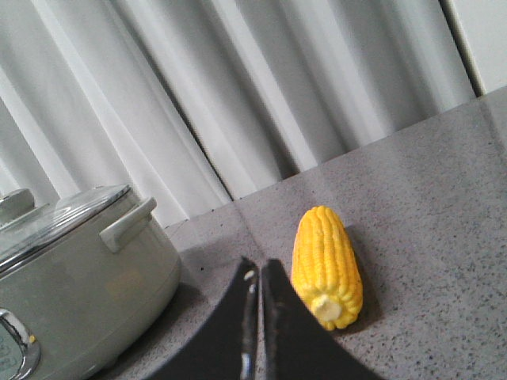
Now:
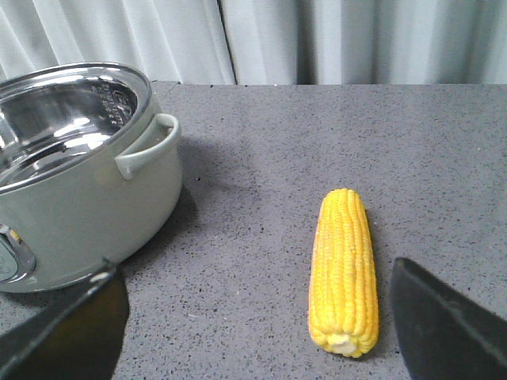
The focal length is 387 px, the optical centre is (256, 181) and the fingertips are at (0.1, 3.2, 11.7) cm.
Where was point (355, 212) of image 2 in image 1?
[323, 214]
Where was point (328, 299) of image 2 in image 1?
[299, 271]
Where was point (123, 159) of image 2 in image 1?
[106, 231]
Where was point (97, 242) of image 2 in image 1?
[97, 321]
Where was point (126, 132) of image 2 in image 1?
[104, 210]
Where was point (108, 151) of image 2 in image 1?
[91, 229]
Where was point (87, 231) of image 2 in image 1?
[84, 309]
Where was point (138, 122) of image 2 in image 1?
[116, 205]
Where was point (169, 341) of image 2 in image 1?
out of view
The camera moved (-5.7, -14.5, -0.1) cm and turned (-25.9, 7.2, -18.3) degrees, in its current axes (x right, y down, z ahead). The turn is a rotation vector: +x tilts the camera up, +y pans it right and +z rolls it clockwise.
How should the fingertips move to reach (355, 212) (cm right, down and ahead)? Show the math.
Match in image 1: (323, 214)
Lens distortion: small
Without the rotation = (323, 214) rotated by (25.9, -7.2, 18.3) degrees = (291, 49)
Parallax in y = 49 − 212 = -163 px
Pixels from centre = 49 − 181 = -132 px
Depth = (focal length × move down − pixels from centre × move ahead) ÷ parallax = (387 × (-14.5) − (-132) × (-0.1)) ÷ (-163) = (-5611.5 − 13.2) ÷ (-163) = -5624.7 ÷ (-163) = 34.5 cm
Right of the camera = (x − centre x) × depth ÷ focal length = (355 − 256) × 34.5 ÷ 387 = 8.8 cm
Down from the camera = (y − centre y) × depth ÷ focal length = (212 − 181) × 34.5 ÷ 387 = 2.8 cm
From the fingertips = (right, down, depth) − fingertips = (8.8, 2.8, 34.5) − (0.1, 3.2, 11.7) = (8.7, -0.4, 22.8) cm
Is that point where the fingertips would close? no
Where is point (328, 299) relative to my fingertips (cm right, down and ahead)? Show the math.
Match in image 1: (299, 271)
Lens distortion: small
Without the rotation = (299, 271) rotated by (25.9, -7.2, 18.3) degrees = (248, 97)
Parallax in y = 97 − 299 = -202 px
Pixels from centre = 97 − 181 = -84 px
Depth = (focal length × move down − pixels from centre × move ahead) ÷ parallax = (387 × (-14.5) − (-84) × (-0.1)) ÷ (-202) = (-5611.5 − 8.4) ÷ (-202) = -5619.9 ÷ (-202) = 27.8 cm
Right of the camera = (x − centre x) × depth ÷ focal length = (328 − 256) × 27.8 ÷ 387 = 5.2 cm
Down from the camera = (y − centre y) × depth ÷ focal length = (299 − 181) × 27.8 ÷ 387 = 8.5 cm
From the fingertips = (right, down, depth) − fingertips = (5.2, 8.5, 27.8) − (0.1, 3.2, 11.7) = (5.1, 5.3, 16.1) cm
Is that point where the fingertips would close? no
